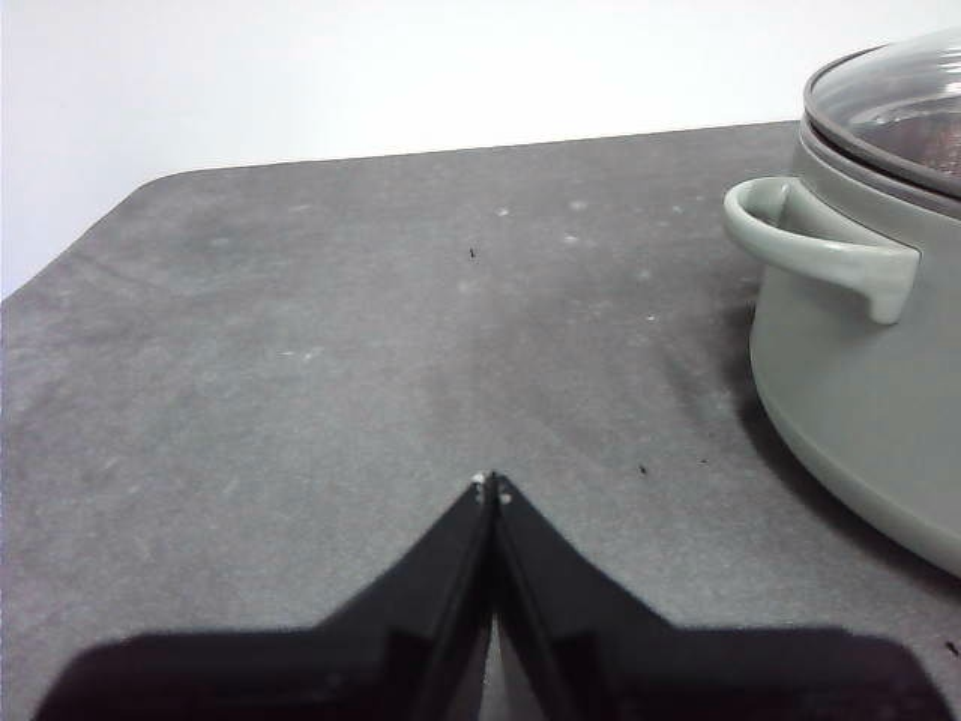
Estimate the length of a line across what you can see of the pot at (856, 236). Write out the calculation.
Physical span ≈ 17.4 cm
Opposite edges: (842, 60), (842, 499)
Span in pixels = 499 - 60 = 439 px
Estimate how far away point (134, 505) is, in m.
0.304
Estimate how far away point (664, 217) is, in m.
0.540
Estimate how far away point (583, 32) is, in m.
0.677
